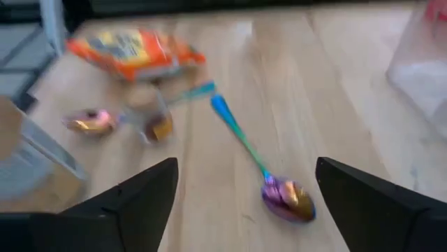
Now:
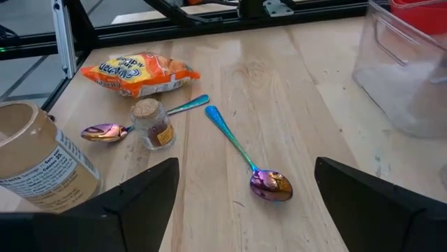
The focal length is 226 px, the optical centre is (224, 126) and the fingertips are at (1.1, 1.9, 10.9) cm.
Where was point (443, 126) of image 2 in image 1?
out of view
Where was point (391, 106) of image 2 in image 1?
[433, 111]
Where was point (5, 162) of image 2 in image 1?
out of view
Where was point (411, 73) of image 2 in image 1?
out of view
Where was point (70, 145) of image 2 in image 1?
[43, 140]
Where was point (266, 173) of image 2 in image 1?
[283, 184]
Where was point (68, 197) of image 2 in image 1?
[39, 203]
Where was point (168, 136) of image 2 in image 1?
[167, 131]
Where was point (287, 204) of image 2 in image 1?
[308, 227]
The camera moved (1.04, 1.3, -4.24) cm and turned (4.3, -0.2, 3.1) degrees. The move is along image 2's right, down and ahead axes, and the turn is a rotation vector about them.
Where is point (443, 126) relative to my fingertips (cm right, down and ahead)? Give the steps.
Same point in image 1: out of view, so can't triangulate
Depth ≈ 22.7 cm
Right of the camera ≈ 22.4 cm
Down from the camera ≈ 0.0 cm
Offset = (right, down, depth) - fingertips = (22.4, 0.0, 22.7) - (1.1, 1.9, 10.9) = (21.3, -1.9, 11.8) cm
Between the fingers? no
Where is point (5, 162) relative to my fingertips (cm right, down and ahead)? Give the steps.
Same point in image 1: out of view, so can't triangulate
Depth ≈ 16.1 cm
Right of the camera ≈ -15.8 cm
Down from the camera ≈ 2.6 cm
Offset = (right, down, depth) - fingertips = (-15.8, 2.6, 16.1) - (1.1, 1.9, 10.9) = (-16.9, 0.7, 5.2) cm
Between the fingers? no
